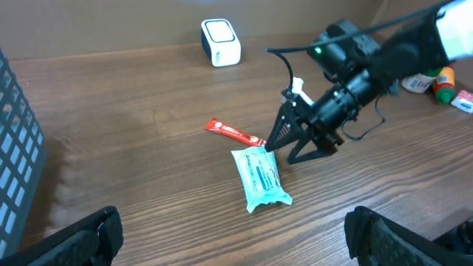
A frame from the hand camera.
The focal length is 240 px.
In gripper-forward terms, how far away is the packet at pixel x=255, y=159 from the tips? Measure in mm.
Depth-wise, along the approach, the packet at pixel x=255, y=159 lies in front of the fingers by 296 millimeters.
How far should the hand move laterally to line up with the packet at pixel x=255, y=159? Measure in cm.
Measured left/right from the fingertips, the packet at pixel x=255, y=159 sits 3.3 centimeters right.
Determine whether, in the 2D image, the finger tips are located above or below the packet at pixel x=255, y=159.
In the 2D image, the finger tips are below the packet at pixel x=255, y=159.
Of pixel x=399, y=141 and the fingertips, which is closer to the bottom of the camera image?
The fingertips are closer to the bottom edge than pixel x=399, y=141.
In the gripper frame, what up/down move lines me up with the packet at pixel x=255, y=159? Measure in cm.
The TCP, moving up or down in the end effector's frame to center on the packet at pixel x=255, y=159, needs to go 16.0 centimeters down.
